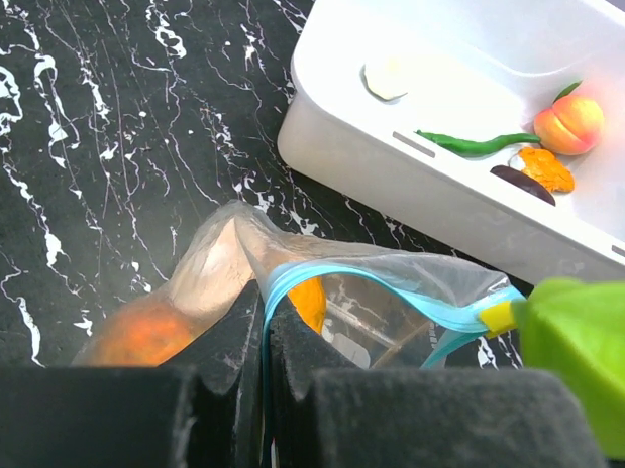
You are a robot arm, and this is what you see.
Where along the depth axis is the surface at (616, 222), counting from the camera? 52.4cm
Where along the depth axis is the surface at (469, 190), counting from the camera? 34.6cm
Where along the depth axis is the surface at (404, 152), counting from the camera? 32.6cm
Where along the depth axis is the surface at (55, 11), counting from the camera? 41.0cm
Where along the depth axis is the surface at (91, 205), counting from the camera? 36.4cm
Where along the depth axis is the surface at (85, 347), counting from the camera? 32.6cm
